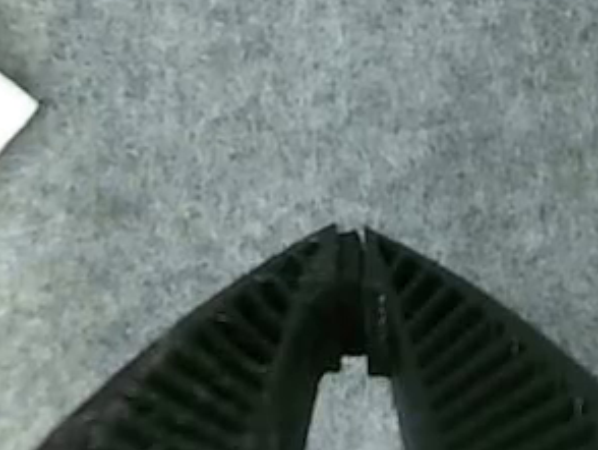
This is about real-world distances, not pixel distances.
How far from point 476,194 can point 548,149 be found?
0.01 meters

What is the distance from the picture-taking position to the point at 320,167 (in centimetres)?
10.8

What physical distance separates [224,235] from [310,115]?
0.67 inches

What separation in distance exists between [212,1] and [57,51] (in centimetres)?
1.8

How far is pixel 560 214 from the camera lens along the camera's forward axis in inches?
4.23

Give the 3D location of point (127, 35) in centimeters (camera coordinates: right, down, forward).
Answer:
(-2.0, -2.2, 10.8)

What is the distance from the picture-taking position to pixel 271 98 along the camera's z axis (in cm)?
10.8

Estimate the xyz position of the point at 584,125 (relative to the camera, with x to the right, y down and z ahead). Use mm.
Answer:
(34, -12, 106)

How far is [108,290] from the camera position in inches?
4.35

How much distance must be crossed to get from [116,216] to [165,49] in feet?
0.07

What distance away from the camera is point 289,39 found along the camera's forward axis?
107 mm

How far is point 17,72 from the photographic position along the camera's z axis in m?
0.11

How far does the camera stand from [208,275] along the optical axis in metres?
0.11

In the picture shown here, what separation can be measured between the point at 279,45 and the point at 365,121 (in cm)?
1.3

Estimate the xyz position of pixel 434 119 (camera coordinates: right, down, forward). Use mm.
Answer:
(16, -12, 107)

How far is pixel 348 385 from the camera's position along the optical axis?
0.364 feet

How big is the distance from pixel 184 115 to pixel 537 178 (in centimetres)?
4.2

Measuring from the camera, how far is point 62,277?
0.11 metres
